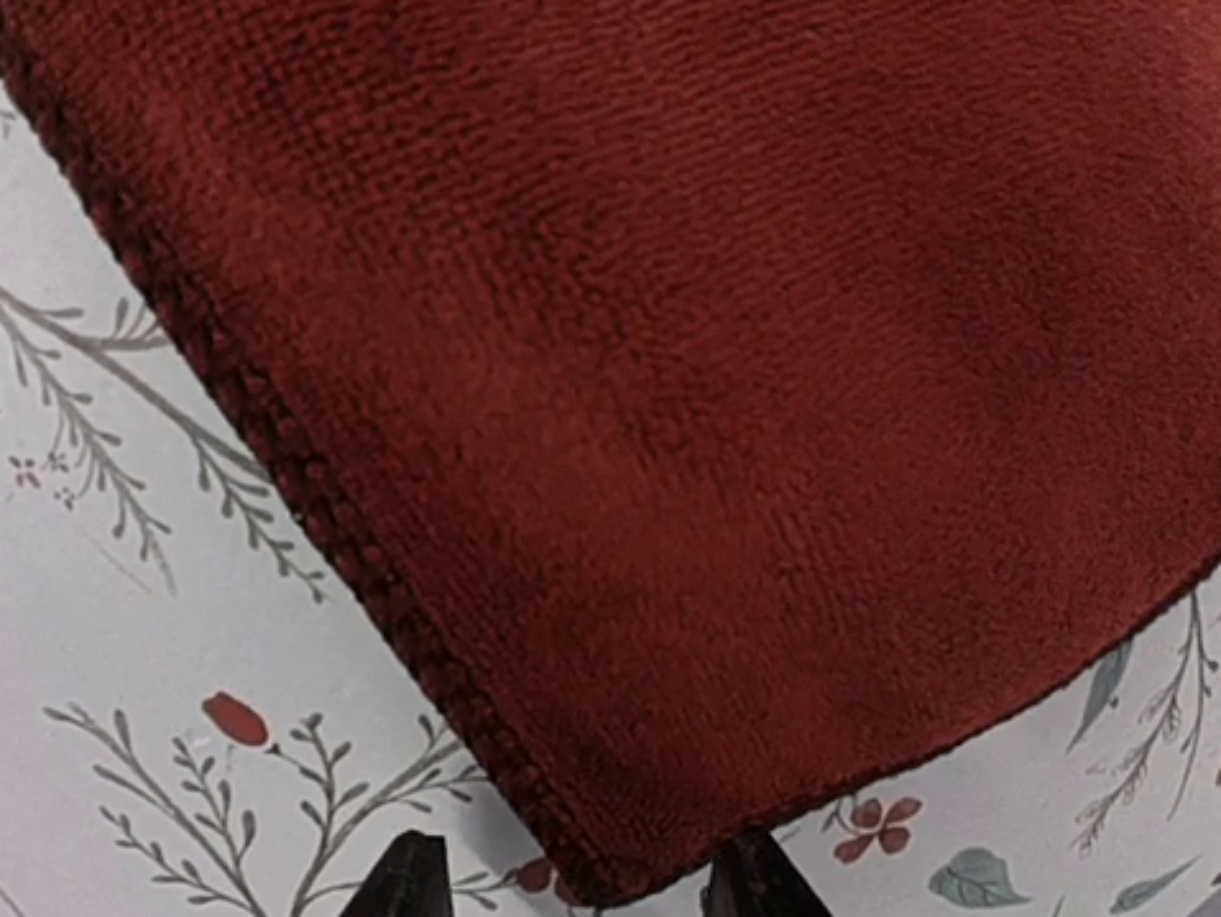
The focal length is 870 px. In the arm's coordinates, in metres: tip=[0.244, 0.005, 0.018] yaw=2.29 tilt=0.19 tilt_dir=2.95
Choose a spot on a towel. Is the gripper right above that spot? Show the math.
Towel: at (754, 261)
Going straight down, the gripper lands at: (575, 843)
Gap right in the image ≈ 0.020 m
Gap up in the image ≈ 0.068 m
Image right, in the arm's axes = (cos(yaw), sin(yaw)) = (cos(2.29), sin(2.29)) = (-0.659, 0.752)
Image up, in the arm's axes = (-sin(yaw), cos(yaw)) = (-0.752, -0.659)
Move = gap right × image right + gap up × image up = 0.020 × (-0.659, 0.752) + 0.068 × (-0.752, -0.659) = (-0.064, -0.030) m
Target = tip + move = (0.244, 0.005) + (-0.064, -0.030) = (0.180, -0.025) m
Length of the move = √((-0.064)² + (-0.030)²) = 0.071 m
Lined up (within 0.02 m)? 0.071 ≥ 0.02, so no
